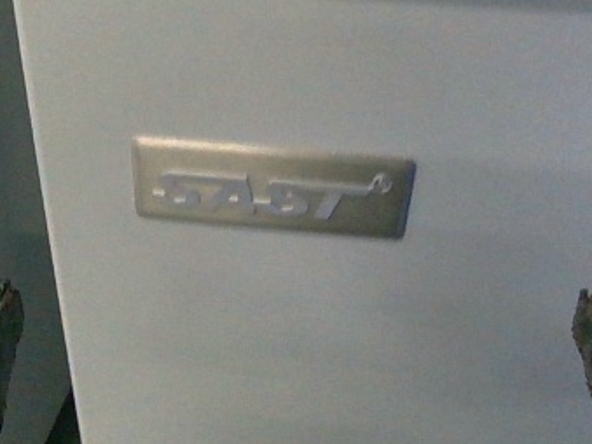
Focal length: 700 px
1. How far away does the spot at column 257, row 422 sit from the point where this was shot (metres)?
It's roughly 0.259 metres from the lens.
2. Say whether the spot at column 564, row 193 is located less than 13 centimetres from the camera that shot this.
No
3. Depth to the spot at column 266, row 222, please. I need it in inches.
Looks like 8.3 inches.
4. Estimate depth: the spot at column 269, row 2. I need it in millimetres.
Roughly 172 millimetres.
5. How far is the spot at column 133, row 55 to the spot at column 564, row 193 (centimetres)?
~12.4 centimetres
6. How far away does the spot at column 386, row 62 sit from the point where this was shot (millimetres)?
Maybe 179 millimetres.
